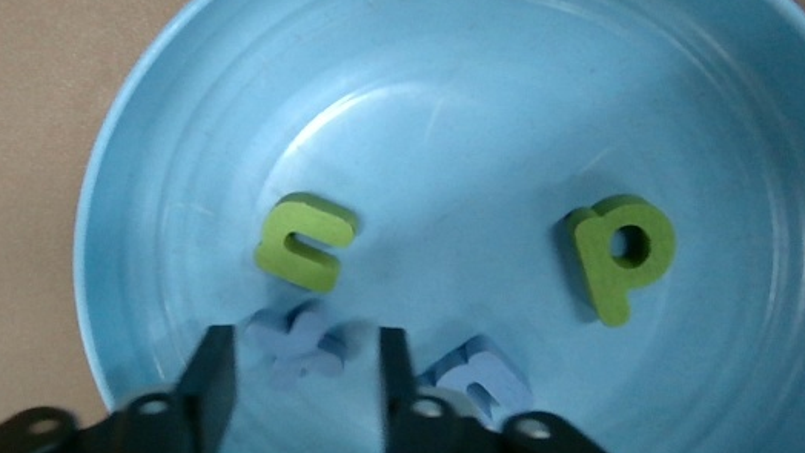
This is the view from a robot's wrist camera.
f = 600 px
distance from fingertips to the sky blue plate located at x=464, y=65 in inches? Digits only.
3.8
